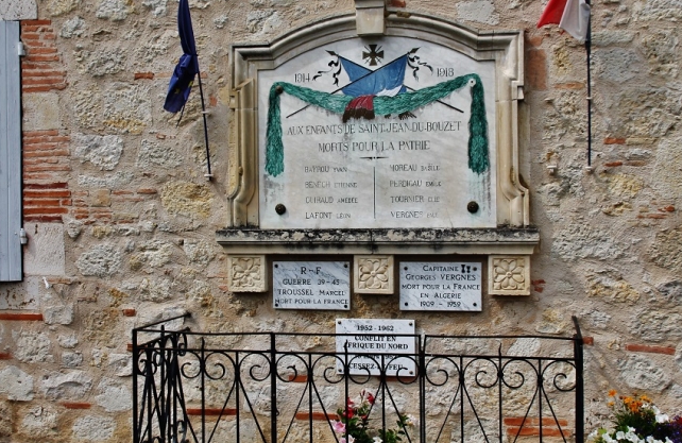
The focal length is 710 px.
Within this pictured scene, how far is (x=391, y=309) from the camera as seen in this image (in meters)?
4.85

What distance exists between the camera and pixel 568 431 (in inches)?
182

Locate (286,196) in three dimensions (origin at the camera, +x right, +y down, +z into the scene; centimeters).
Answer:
(-38, -18, 501)

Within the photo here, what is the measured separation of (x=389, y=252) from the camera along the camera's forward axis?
4769 millimetres

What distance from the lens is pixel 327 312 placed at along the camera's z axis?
4924 mm

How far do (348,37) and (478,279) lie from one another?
6.12 feet

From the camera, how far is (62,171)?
5.25 metres

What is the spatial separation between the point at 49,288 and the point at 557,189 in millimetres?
3669

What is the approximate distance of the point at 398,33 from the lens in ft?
15.9

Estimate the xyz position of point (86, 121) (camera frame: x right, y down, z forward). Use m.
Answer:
(-1.88, -0.74, 5.24)

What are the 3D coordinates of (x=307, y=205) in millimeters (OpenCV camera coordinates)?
(-233, -111, 4969)

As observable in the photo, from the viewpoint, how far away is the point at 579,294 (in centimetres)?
460

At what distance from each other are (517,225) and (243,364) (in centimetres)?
210

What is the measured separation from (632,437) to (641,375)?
0.60 meters

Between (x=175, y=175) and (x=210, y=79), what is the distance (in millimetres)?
739

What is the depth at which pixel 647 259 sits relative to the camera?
4.51 m

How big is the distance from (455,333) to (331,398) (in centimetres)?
95

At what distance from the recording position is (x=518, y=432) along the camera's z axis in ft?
14.5
